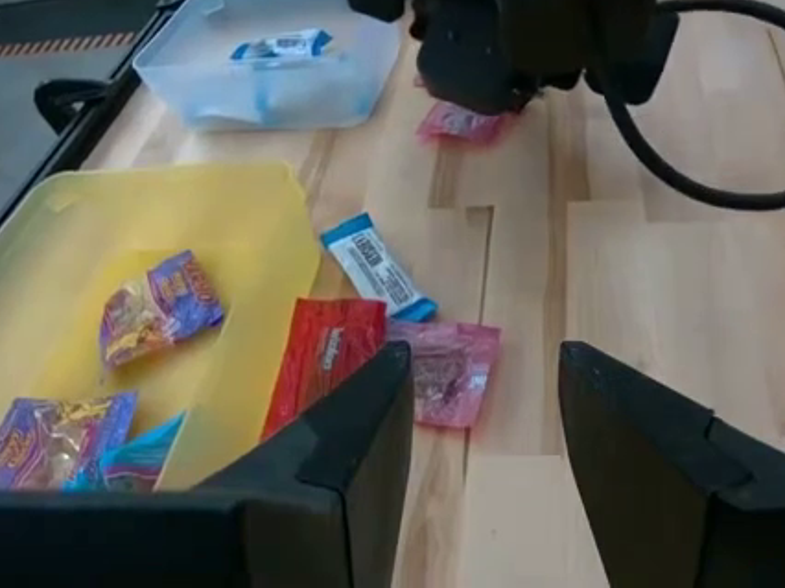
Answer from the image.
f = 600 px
Out of the yellow tray at column 58, row 284 and the red packet at column 321, row 362, the TCP is closer to the red packet.
